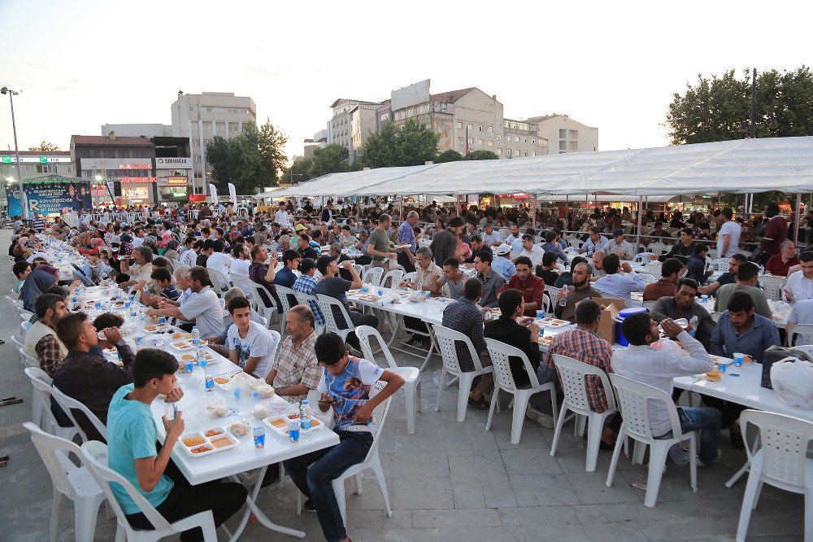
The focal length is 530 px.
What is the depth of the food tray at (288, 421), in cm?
317.6
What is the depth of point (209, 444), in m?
2.975
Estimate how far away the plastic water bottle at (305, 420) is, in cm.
315.4
